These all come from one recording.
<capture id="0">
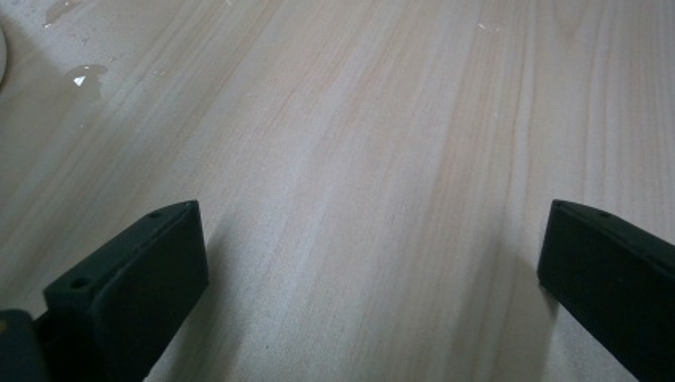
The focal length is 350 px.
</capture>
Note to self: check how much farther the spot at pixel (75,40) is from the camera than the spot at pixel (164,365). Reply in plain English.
5.3 cm, approximately.
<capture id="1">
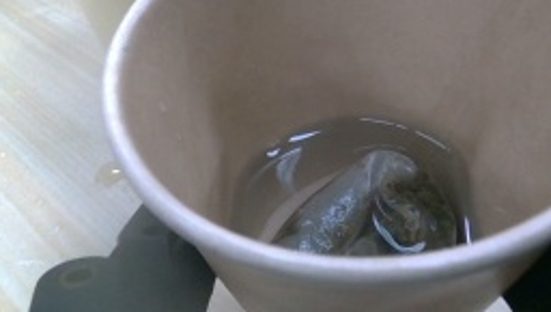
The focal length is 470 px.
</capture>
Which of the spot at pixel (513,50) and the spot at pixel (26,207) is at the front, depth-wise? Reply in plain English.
The spot at pixel (513,50).
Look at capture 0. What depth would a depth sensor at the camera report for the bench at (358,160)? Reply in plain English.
Roughly 11.4 cm.
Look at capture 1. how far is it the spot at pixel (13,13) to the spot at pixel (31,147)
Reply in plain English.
That's roughly 11.6 cm.
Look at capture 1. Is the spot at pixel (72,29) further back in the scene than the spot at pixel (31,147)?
Yes
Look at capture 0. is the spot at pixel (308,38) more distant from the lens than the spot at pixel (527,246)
Yes
